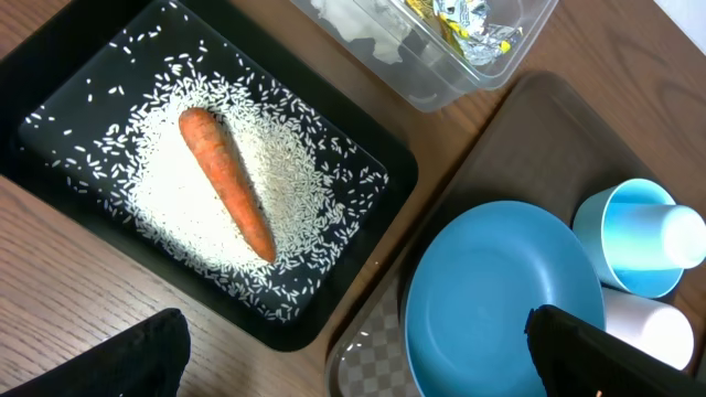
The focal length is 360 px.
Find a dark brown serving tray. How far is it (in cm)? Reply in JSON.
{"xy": [549, 156], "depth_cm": 38.9}
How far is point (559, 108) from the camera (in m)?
0.40
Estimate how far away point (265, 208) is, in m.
0.29
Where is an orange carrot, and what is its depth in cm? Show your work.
Location: (206, 142)
Edge pixels: (188, 109), (275, 255)
Size in pixels = sqrt((275 - 188)^2 + (255 - 109)^2) = 170 px
True size ≈ 12.8 cm
Distance = focal length * true size / size in pixels = 360 * 12.8 / 170 = 27.1 cm
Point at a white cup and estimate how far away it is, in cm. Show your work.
Location: (653, 232)
Edge pixels: (654, 204), (654, 269)
Size in pixels = 269 - 204 = 65 px
True size ≈ 6.0 cm
Distance = focal length * true size / size in pixels = 360 * 6.0 / 65 = 33.2 cm
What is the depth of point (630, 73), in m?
0.44
